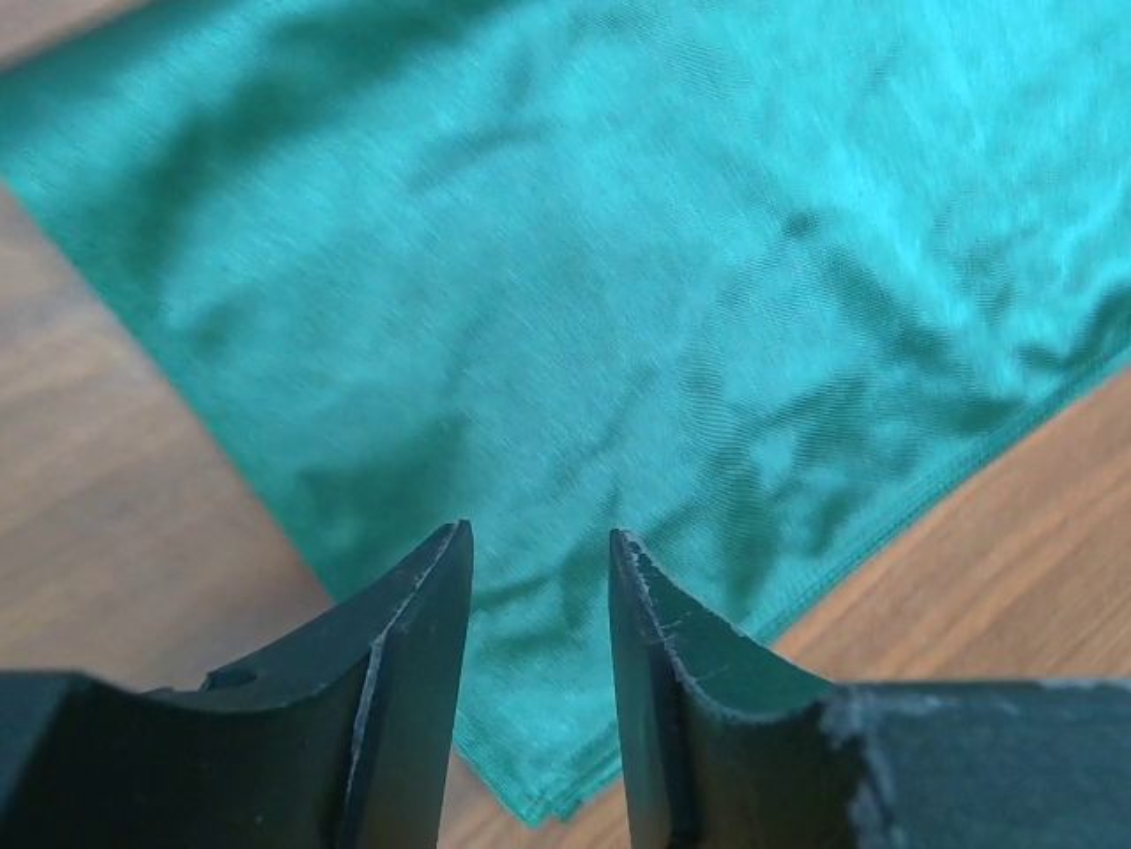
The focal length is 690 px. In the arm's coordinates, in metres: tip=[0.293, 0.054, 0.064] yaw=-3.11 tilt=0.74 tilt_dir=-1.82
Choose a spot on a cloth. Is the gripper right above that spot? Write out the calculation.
Cloth: pixel (716, 278)
Going straight down, the gripper lands at: (501, 491)
Gap right in the picture ≈ 0.067 m
Gap up in the picture ≈ 0.062 m
Picture right, in the arm's axes = (cos(yaw), sin(yaw)) = (cos(-3.11), sin(-3.11)) = (-1.000, -0.032)
Picture up, in the arm's axes = (-sin(yaw), cos(yaw)) = (0.032, -1.000)
Move = gap right × picture right + gap up × picture up = 0.067 × (-1.000, -0.032) + 0.062 × (0.032, -1.000) = (-0.065, -0.064) m
Goal = tip + move = (0.293, 0.054) + (-0.065, -0.064) = (0.228, -0.010) m
Distance to move = √((-0.065)² + (-0.064)²) = 0.091 m
Lined up (within 0.02 m)? 0.091 ≥ 0.02, so no
